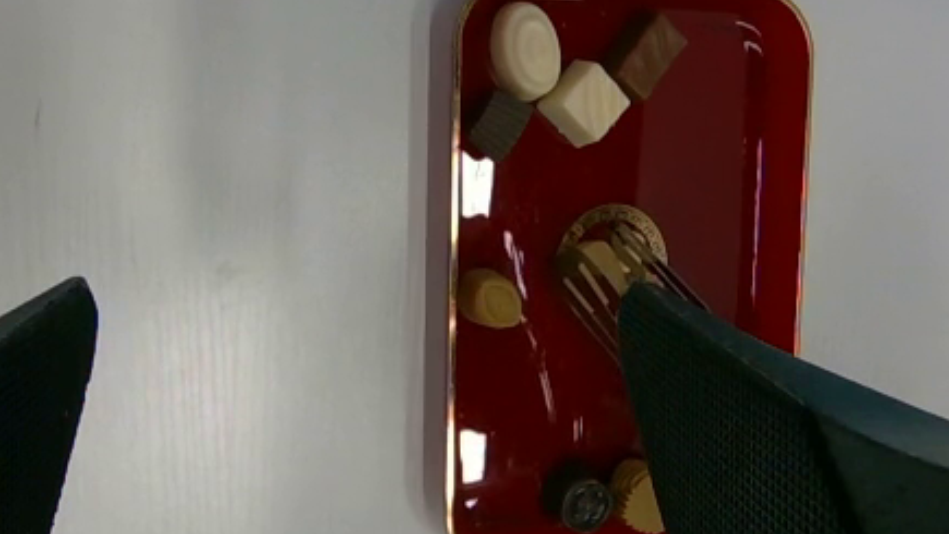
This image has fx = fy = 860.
If we cropped this photo down to only its right half, would the part of the red tray seen at (705, 158) still be in it?
A. no
B. yes
B. yes
Imagine wiping the image blank with a sideways stroke beginning at the left border. Does the red tray seen at (705, 158) vanish ahead of the centre point?
A. no
B. yes
A. no
Pulling the chocolate seen at (646, 49) toward the side edge of the photo it's farthest from: left or right?
A. left
B. right
A. left
Is the chocolate seen at (646, 49) inside a full-height crop that spans from the image's right edge to the gripper?
A. no
B. yes
B. yes
